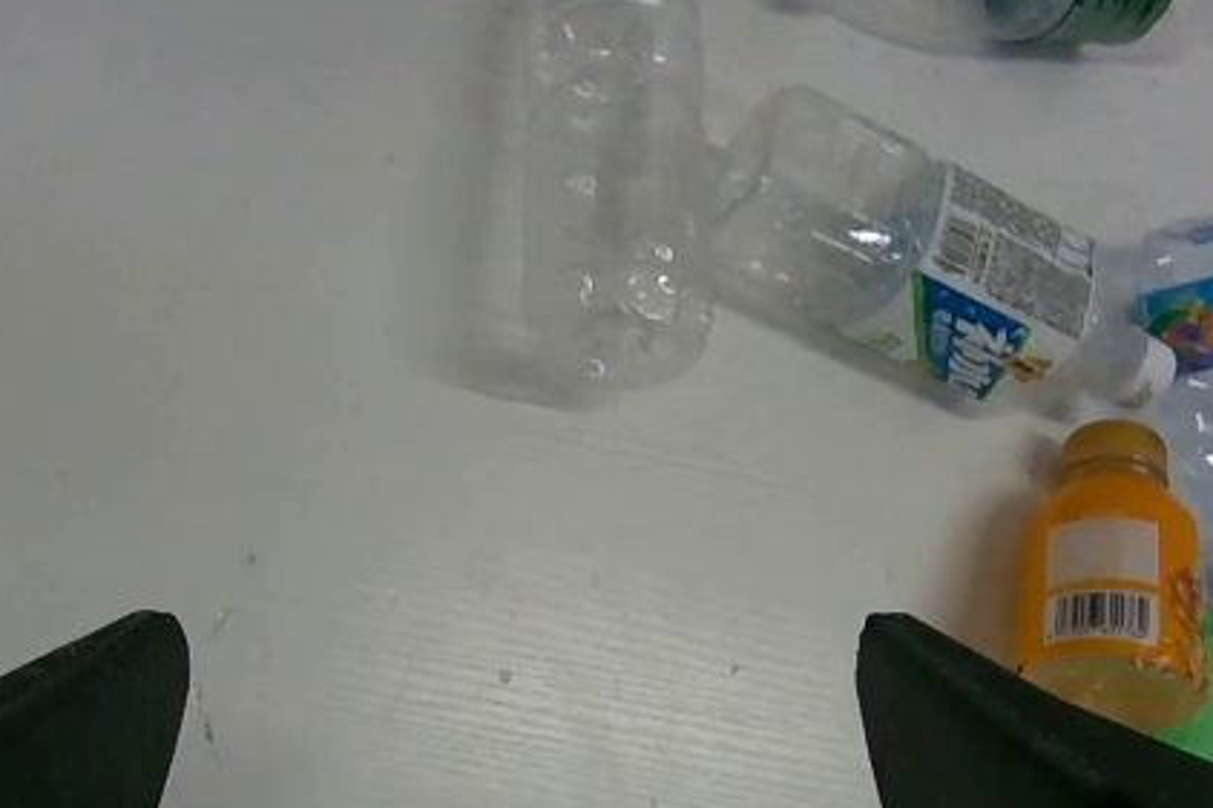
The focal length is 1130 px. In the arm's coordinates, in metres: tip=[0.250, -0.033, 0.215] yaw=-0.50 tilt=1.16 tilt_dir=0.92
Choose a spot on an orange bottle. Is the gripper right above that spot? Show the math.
Orange bottle: at (1108, 579)
Spot straight below the gripper: (320, 731)
Error right in the picture ~ 0.263 m
Error up in the picture ~ 0.052 m
Picture right, in the arm's axes = (cos(yaw), sin(yaw)) = (cos(-0.50), sin(-0.50)) = (0.878, -0.479)
Picture up, in the arm's axes = (-sin(yaw), cos(yaw)) = (0.479, 0.878)
Move = error right * picture right + error up * picture up = 0.263 * (0.878, -0.479) + 0.052 * (0.479, 0.878) = (0.256, -0.080) m
Target = tip + move = (0.250, -0.033) + (0.256, -0.080) = (0.506, -0.113) m
Distance to move = sqrt(0.256**2 + (-0.080)**2) = 0.268 m
Lined up (within 0.02 m)? 0.268 >= 0.02, so no
